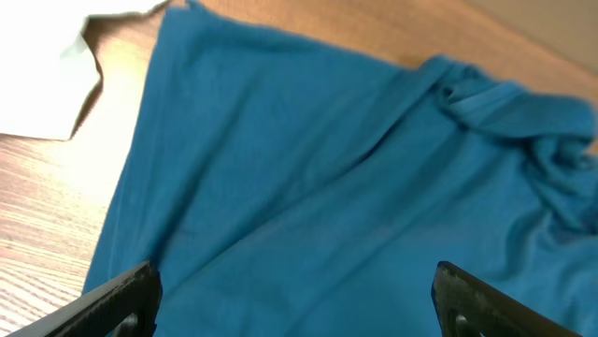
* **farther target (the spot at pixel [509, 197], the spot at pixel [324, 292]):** The spot at pixel [509, 197]
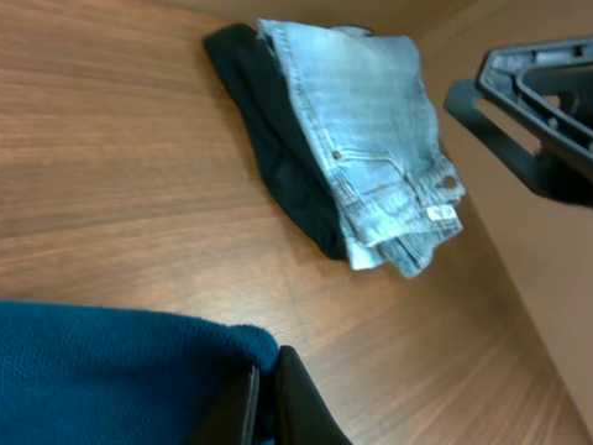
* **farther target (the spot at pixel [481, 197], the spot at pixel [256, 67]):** The spot at pixel [481, 197]
